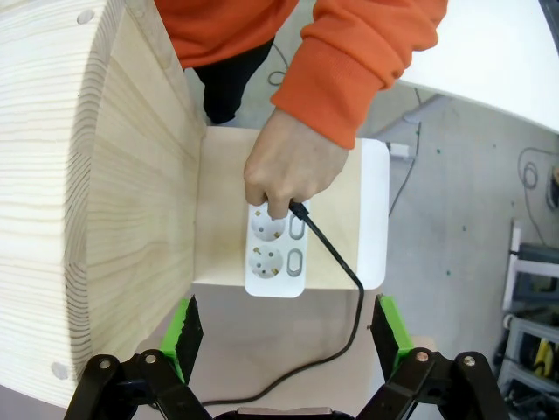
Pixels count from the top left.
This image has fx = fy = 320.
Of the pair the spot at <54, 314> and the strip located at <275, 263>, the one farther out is the strip located at <275, 263>.
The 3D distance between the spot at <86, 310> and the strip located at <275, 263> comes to 25.3 cm.
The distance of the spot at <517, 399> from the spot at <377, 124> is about 169.5 cm.
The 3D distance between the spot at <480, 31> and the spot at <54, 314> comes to 80.6 cm.
